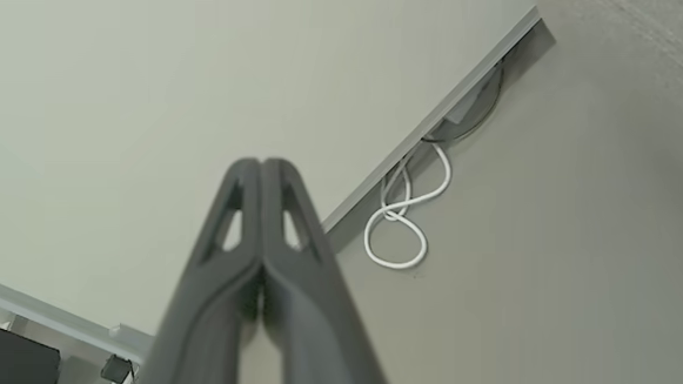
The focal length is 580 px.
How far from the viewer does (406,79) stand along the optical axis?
2.644 ft

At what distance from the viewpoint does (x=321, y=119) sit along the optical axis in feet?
2.700

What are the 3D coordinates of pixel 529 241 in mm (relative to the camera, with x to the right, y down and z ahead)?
(220, 57, 718)

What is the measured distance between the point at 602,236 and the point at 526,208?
4.34 inches

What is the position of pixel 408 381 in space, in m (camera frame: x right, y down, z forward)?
(0.082, 0.240, 0.768)

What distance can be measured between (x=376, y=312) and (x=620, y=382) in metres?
0.364

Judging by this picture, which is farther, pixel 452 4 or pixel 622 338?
pixel 452 4

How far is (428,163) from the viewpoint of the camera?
929 millimetres

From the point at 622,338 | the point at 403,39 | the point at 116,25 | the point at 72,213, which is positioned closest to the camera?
the point at 622,338

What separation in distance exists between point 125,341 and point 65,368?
1299 mm

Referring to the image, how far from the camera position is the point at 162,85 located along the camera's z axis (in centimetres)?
74.8

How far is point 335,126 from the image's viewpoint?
83.5cm

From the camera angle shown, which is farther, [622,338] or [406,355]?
[406,355]

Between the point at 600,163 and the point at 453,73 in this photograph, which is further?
the point at 453,73

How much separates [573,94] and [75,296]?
84.5 centimetres

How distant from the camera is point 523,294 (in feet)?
2.269

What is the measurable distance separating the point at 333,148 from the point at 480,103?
9.11 inches

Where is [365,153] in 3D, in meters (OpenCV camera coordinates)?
(0.033, -0.060, 0.873)

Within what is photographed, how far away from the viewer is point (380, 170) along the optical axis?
892 mm

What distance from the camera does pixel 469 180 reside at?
0.842 metres

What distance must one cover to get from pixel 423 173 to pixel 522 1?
296mm

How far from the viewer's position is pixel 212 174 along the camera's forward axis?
85.0 cm

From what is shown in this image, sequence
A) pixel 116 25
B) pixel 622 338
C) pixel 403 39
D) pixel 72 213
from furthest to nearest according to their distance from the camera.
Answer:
pixel 72 213
pixel 403 39
pixel 116 25
pixel 622 338
